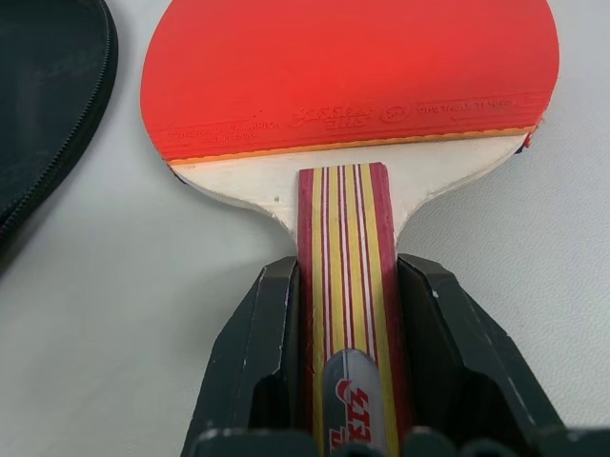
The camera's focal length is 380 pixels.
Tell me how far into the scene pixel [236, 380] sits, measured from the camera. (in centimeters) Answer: 5.8
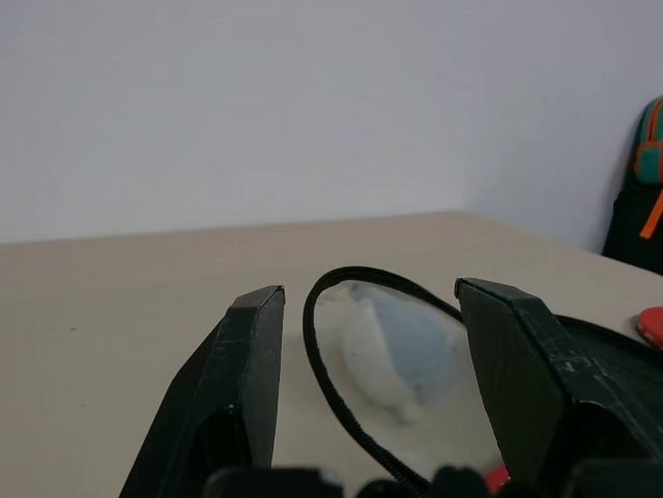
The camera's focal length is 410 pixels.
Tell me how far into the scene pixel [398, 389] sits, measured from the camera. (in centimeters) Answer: 26.3
